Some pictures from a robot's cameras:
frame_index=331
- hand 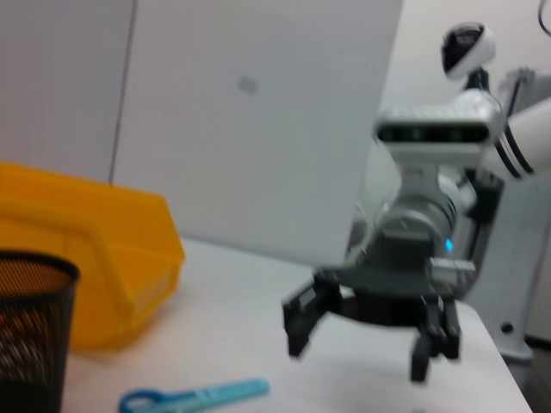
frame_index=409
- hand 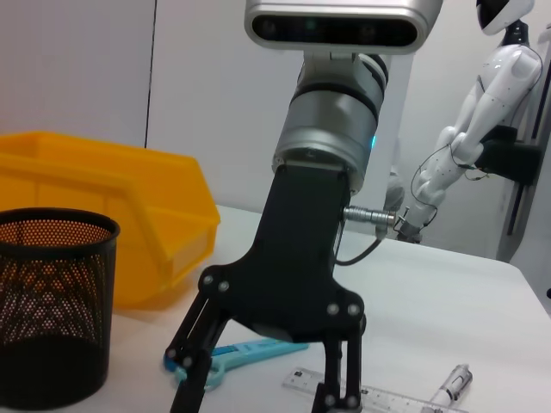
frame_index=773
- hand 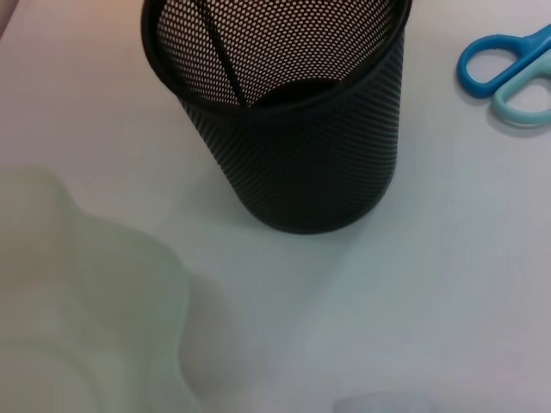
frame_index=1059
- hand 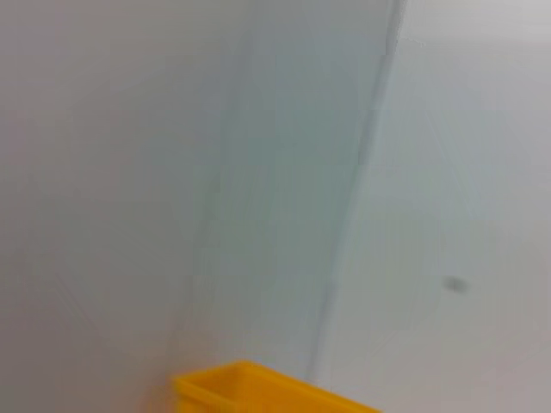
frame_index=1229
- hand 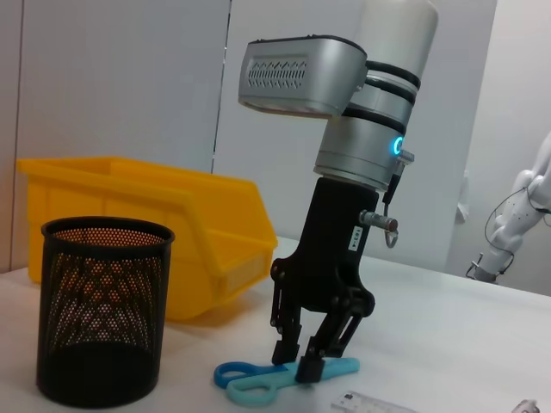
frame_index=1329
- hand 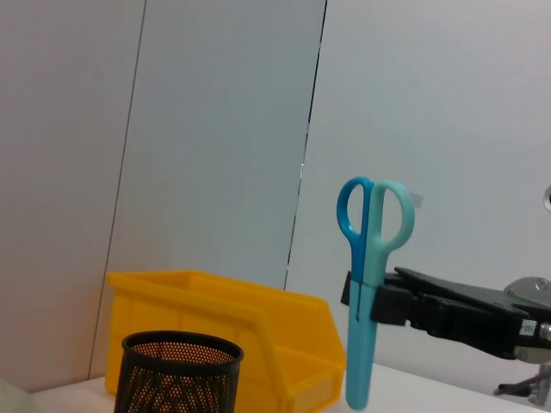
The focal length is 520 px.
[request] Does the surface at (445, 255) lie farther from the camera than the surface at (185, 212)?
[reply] yes
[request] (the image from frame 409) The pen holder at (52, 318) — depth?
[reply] 31cm
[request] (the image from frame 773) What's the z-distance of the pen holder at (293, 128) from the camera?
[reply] 16cm
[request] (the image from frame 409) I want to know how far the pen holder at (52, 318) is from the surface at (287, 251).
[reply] 15cm
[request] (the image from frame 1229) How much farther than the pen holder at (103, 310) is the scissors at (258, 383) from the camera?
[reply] 5cm
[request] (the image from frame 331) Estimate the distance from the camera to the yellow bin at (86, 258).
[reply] 42cm
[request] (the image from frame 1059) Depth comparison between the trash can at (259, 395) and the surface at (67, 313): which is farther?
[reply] the trash can at (259, 395)
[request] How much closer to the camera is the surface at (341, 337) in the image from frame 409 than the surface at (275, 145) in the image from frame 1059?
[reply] 43cm
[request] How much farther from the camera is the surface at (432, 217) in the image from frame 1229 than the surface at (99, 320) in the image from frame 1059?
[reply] 31cm
